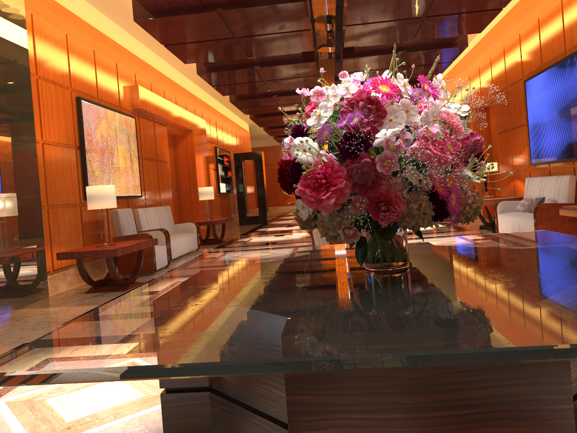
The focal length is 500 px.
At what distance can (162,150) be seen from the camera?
10.5 meters

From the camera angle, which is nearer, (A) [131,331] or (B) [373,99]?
(A) [131,331]

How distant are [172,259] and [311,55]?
437 centimetres

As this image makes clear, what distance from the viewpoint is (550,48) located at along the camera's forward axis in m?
7.54

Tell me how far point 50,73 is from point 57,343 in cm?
629

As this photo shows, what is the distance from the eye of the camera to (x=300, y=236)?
36.9ft

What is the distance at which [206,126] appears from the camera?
14416 millimetres

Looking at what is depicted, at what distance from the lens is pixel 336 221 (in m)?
1.42

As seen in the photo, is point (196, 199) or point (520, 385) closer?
point (520, 385)

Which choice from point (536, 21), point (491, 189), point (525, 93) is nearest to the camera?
point (536, 21)

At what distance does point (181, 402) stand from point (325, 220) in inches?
25.2

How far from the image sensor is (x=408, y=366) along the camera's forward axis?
78 centimetres

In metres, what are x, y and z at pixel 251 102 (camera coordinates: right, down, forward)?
(-0.92, -2.31, 12.23)

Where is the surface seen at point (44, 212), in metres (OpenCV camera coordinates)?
(-2.95, 0.20, 6.03)

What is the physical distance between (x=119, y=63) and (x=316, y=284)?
27.0 ft

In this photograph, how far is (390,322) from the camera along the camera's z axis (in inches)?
37.7

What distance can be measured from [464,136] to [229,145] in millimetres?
16224

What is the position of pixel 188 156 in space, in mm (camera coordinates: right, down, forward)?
(-2487, -996, 12417)

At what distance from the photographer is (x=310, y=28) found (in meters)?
7.02

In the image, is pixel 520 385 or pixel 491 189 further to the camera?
pixel 491 189

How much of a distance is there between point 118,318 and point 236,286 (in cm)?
39

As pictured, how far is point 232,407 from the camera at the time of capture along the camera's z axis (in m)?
1.28

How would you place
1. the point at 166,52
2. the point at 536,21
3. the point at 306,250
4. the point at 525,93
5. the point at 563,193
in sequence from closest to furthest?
1. the point at 306,250
2. the point at 563,193
3. the point at 536,21
4. the point at 525,93
5. the point at 166,52
